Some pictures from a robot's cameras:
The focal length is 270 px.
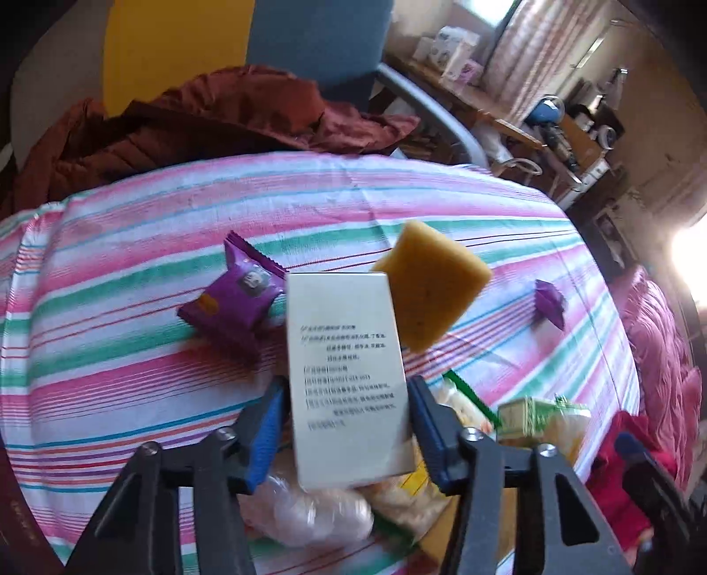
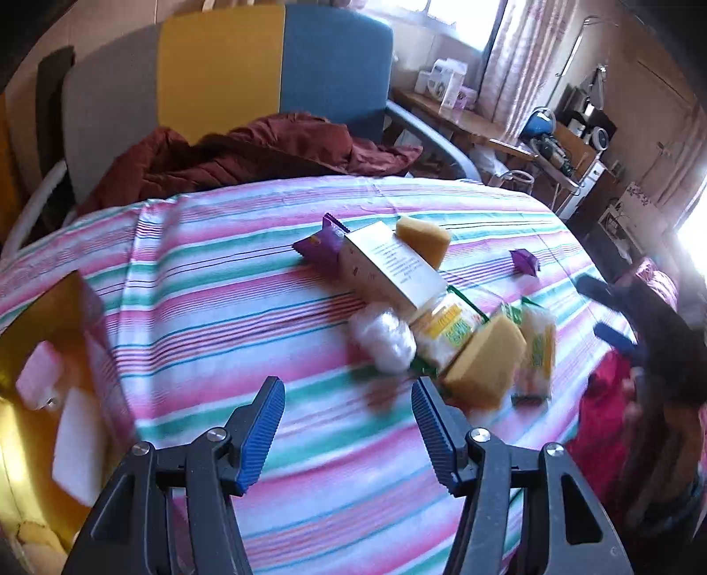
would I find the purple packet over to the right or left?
Right
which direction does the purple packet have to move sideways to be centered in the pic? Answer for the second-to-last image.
Right
